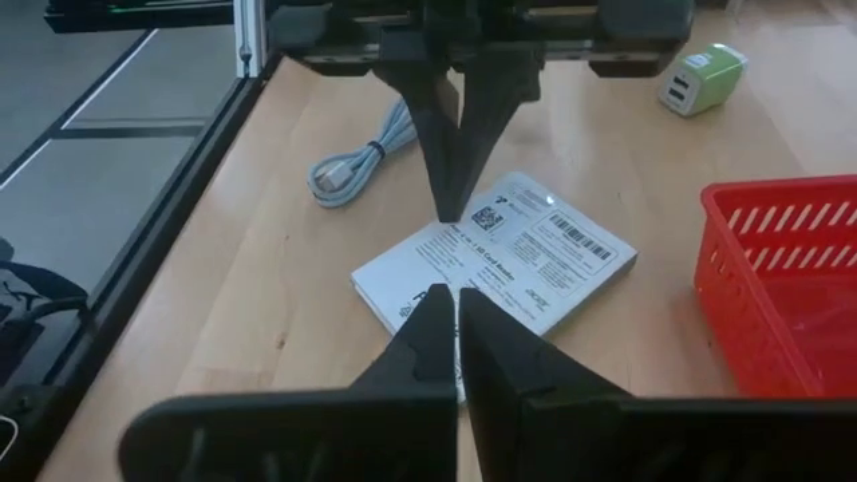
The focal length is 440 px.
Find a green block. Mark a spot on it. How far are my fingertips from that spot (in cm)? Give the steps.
Where the fingertips would meet: pixel (468, 316), depth ≈ 10.9 cm
Green block: pixel (699, 78), depth ≈ 27.3 cm
Forward = object depth - fingertip depth = 27.3 - 10.9 = 16.4 cm
Right of the fingertips ≈ 16.2 cm
Down from the fingertips ≈ -12.1 cm
Total distance = √(forward² + right² + down²) = √(16.4² + 16.2² + (-12.1)²) = 26.0 cm
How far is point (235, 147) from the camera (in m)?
0.326
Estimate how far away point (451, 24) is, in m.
0.190
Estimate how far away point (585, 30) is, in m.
0.183
